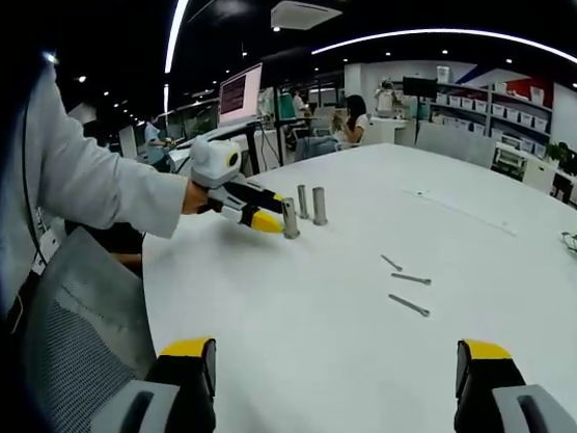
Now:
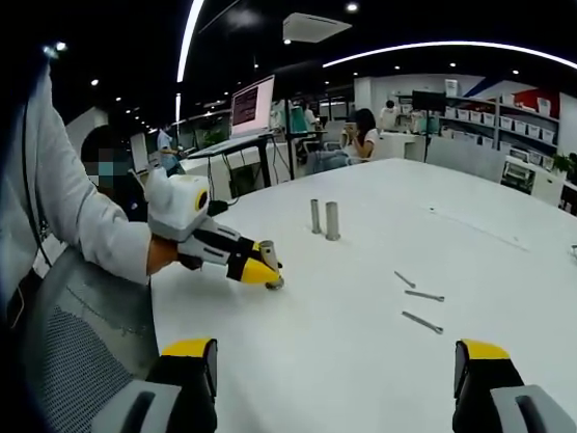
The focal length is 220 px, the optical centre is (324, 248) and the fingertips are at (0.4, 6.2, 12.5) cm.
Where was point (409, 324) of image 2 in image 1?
[395, 307]
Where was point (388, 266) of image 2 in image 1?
[375, 250]
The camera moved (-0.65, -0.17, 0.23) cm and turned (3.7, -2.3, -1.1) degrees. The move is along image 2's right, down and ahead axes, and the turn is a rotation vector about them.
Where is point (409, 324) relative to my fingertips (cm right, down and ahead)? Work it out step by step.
In image 1: (395, 307)
Lens distortion: small
With the camera's turn undone = (395, 307) rotated by (-3.7, 2.3, 1.1) degrees = (405, 325)
Shift in x = 405 - 409 = -4 px, too small to triangulate
Depth ~ 21.8 cm
Right of the camera ~ 9.3 cm
Down from the camera ~ 8.3 cm
From the fingertips = (right, down, depth) - fingertips = (9.3, 8.3, 21.8) - (0.4, 6.2, 12.5) = (8.9, 2.1, 9.3) cm
Would closing now pinch that exact spot? no
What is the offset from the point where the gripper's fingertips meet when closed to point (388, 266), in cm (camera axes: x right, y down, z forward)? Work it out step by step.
In image 1: (375, 250)
Lens distortion: small
With the camera's turn undone = (375, 250) rotated by (-3.7, 2.3, 1.1) degrees = (384, 265)
Shift in x = 384 - 388 = -4 px, too small to triangulate
Depth ~ 30.9 cm
Right of the camera ~ 9.4 cm
Down from the camera ~ 2.5 cm
From the fingertips = (right, down, depth) - fingertips = (9.4, 2.5, 30.9) - (0.4, 6.2, 12.5) = (9.0, -3.7, 18.4) cm
Would closing now pinch that exact spot? no
